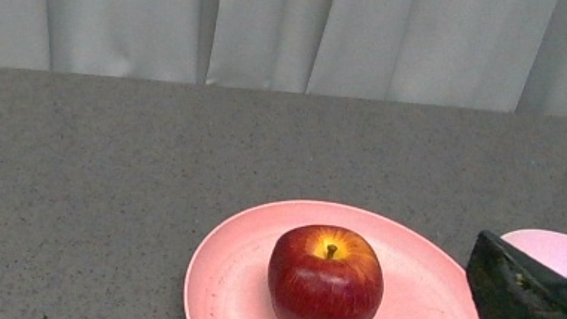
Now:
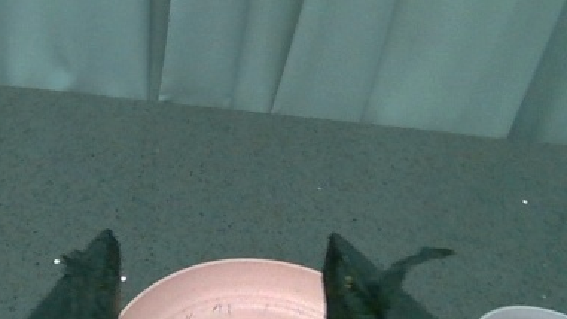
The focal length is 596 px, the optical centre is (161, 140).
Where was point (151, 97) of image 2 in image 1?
[199, 81]
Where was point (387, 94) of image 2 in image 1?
[408, 74]
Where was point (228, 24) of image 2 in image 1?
[269, 14]
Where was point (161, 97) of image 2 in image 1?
[208, 81]
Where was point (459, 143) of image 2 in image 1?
[472, 117]
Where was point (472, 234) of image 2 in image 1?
[488, 188]
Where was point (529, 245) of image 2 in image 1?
[537, 196]
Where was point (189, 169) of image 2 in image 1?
[240, 138]
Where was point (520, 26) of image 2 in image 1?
[524, 10]
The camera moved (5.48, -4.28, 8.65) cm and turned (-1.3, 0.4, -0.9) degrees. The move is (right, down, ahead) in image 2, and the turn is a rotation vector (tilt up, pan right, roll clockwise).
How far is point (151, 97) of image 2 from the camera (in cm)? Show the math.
Same point in image 1: (199, 81)
Lens distortion: small
Without the rotation = (199, 81) rotated by (1.3, -0.4, 0.9) degrees = (196, 68)
Shift in x = 196 - 151 = 45 px
Pixels from centre = 196 - 161 = 35 px
Depth = (focal length * move right - pixels from centre * move ahead) / shift = (596 * 5.48 - 35 * 8.65) / 45 = (3266.08 - 302.75) / 45 = 2963.33 / 45 = 65.9 cm
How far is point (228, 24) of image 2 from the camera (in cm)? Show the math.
Same point in image 1: (269, 14)
Lens distortion: small
Without the rotation = (269, 14) rotated by (1.3, -0.4, 0.9) degrees = (267, 2)
Shift in x = 267 - 228 = 39 px
Pixels from centre = 267 - 161 = 106 px
Depth = (focal length * move right - pixels from centre * move ahead) / shift = (596 * 5.48 - 106 * 8.65) / 39 = (3266.08 - 916.9) / 39 = 2349.18 / 39 = 60.2 cm
